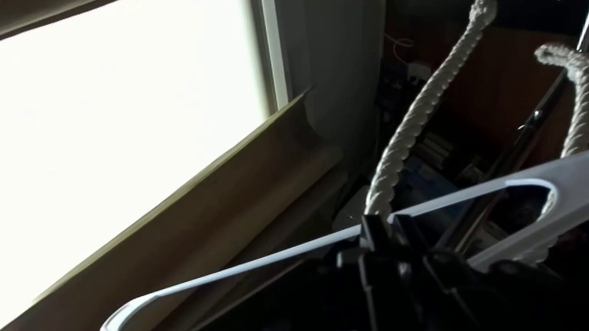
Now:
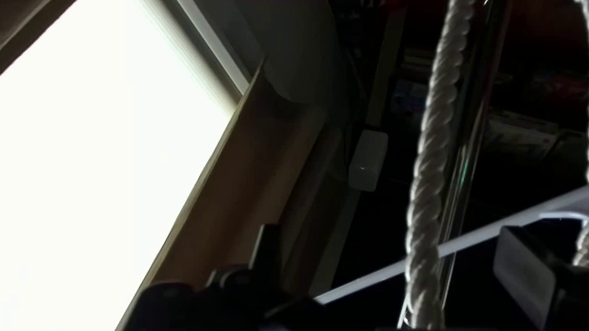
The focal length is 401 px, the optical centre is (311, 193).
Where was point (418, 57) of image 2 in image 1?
[435, 143]
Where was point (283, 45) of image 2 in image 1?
[329, 83]
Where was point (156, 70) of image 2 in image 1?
[219, 58]
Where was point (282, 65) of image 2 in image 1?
[321, 99]
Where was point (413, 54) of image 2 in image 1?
[432, 139]
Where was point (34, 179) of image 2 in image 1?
[79, 102]
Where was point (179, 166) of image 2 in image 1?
[199, 145]
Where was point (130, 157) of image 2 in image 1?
[163, 119]
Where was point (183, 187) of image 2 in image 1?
[194, 165]
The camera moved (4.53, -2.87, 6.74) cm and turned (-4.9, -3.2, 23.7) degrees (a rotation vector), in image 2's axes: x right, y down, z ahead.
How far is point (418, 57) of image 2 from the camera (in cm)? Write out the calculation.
Same point in image 1: (435, 143)
Lens distortion: small
With the camera's turn undone = (435, 143) rotated by (4.9, 3.2, -23.7) degrees = (423, 55)
Disparity in x = 423 - 418 = 5 px, too small to triangulate
Estimated depth ≈ 164.5 cm
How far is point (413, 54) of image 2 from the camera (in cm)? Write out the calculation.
Same point in image 1: (432, 139)
Lens distortion: small
With the camera's turn undone = (432, 139) rotated by (4.9, 3.2, -23.7) degrees = (418, 53)
Disparity in x = 418 - 413 = 5 px, too small to triangulate
Estimated depth ≈ 165.4 cm
